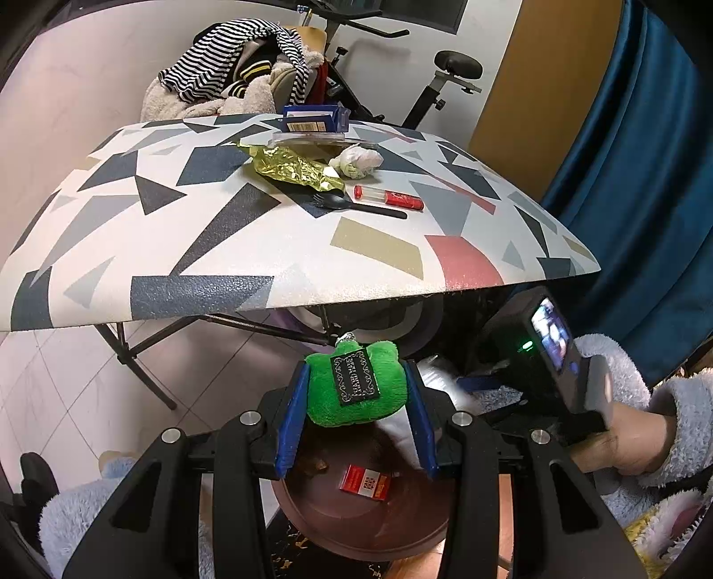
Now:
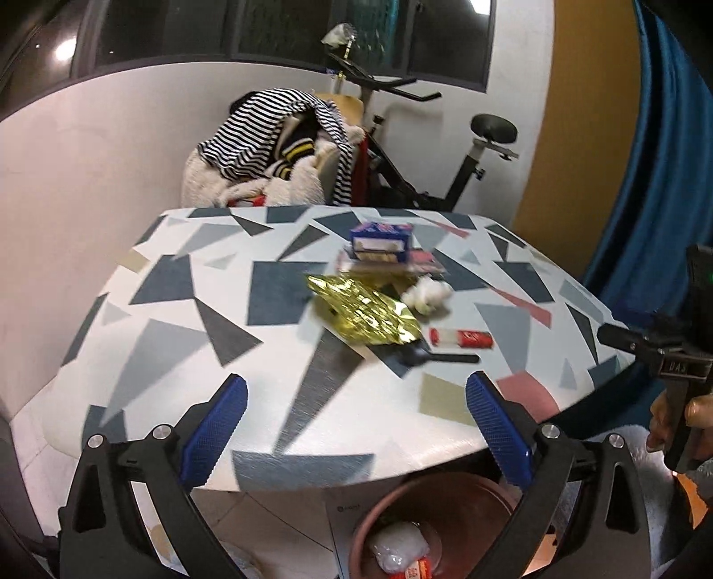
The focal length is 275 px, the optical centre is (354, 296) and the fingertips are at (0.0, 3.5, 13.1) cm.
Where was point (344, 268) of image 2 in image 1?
[276, 140]
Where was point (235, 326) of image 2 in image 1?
[165, 188]
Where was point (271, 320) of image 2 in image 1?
[199, 181]
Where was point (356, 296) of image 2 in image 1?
[280, 155]
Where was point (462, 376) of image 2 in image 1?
[384, 224]
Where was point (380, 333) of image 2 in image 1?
[298, 180]
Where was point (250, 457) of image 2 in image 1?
[147, 281]
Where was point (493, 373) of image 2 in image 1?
[421, 229]
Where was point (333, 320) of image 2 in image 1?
[256, 176]
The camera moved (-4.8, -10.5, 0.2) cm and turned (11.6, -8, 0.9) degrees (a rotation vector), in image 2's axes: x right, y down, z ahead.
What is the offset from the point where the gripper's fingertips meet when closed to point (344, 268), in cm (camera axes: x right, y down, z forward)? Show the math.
In image 1: (276, 140)
Lens distortion: too large to triangulate
Depth: about 36.5 cm
Right of the camera = (x - centre x) * depth / focal length = (344 - 354) * 36.5 / 275 = -1.3 cm
Down from the camera = (y - centre y) * depth / focal length = (268 - 296) * 36.5 / 275 = -3.7 cm
Offset = (right, down, depth) - fingertips = (-1.3, -3.7, 36.5) - (0.0, 3.5, 13.1) = (-1.3, -7.2, 23.4) cm
Between the fingers? no
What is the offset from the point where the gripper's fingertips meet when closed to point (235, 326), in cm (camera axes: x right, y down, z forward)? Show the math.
In image 1: (165, 188)
Lens distortion: too large to triangulate
Depth: about 29.7 cm
Right of the camera: about -13.9 cm
Down from the camera: about 3.6 cm
Offset = (right, down, depth) - fingertips = (-13.9, 3.6, 29.7) - (0.0, 3.5, 13.1) = (-13.9, 0.1, 16.6) cm
Between the fingers? no
